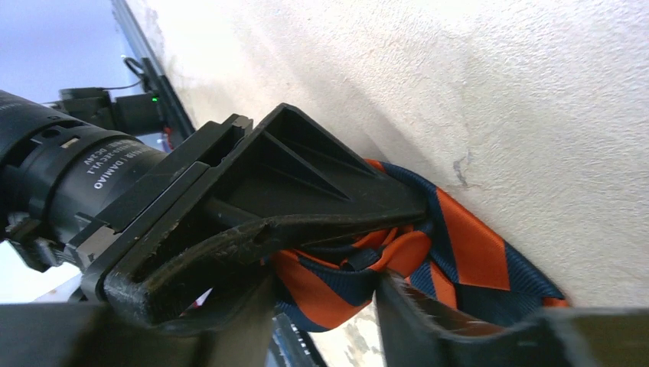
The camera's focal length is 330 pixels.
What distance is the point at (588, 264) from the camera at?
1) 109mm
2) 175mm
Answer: 1) 109mm
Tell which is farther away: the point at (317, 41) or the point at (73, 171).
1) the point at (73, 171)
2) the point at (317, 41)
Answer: 2) the point at (317, 41)
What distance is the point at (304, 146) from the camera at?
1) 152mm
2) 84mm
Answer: 1) 152mm
